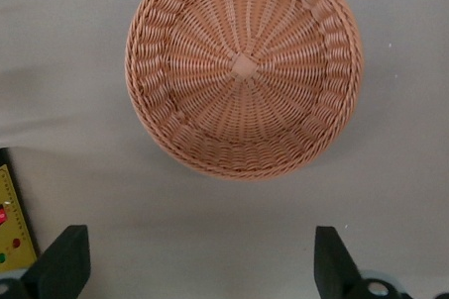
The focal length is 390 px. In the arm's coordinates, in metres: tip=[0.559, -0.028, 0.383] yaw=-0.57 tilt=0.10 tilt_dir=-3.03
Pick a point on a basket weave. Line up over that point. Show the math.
Basket weave: pixel (245, 58)
Going straight down, the gripper lands at: (243, 85)
Error right in the picture ≈ 0.003 m
Error up in the picture ≈ 0.036 m
Picture right, in the arm's axes = (cos(yaw), sin(yaw)) = (cos(-0.57), sin(-0.57)) = (0.842, -0.540)
Picture up, in the arm's axes = (-sin(yaw), cos(yaw)) = (0.540, 0.842)
Move = error right × picture right + error up × picture up = 0.003 × (0.842, -0.540) + 0.036 × (0.540, 0.842) = (0.022, 0.029) m
Goal = tip + move = (0.559, -0.028) + (0.022, 0.029) = (0.581, 0.001) m
Distance to move = √(0.022² + 0.029²) = 0.036 m
Already lined up (within 0.02 m)? 0.036 ≥ 0.02, so no
